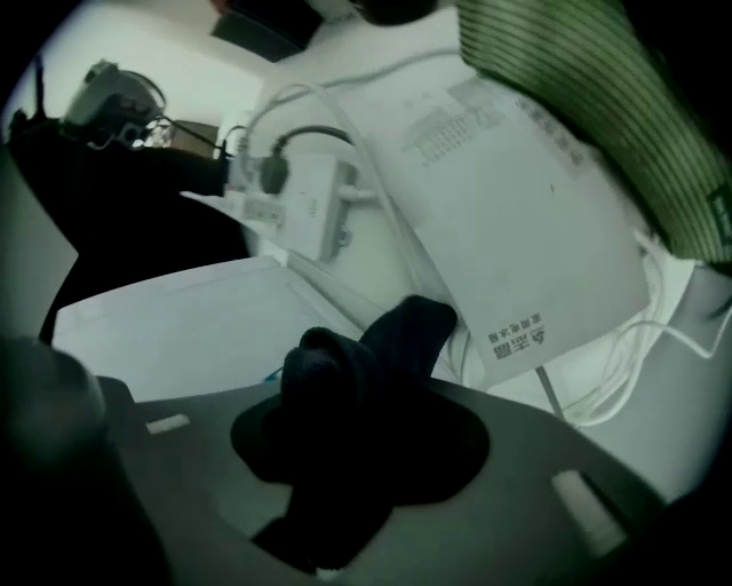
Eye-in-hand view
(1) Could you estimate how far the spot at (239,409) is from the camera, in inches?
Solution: 2.5 in
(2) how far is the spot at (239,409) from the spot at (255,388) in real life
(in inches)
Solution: 0.7 in
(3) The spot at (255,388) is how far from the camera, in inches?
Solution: 3.2 in
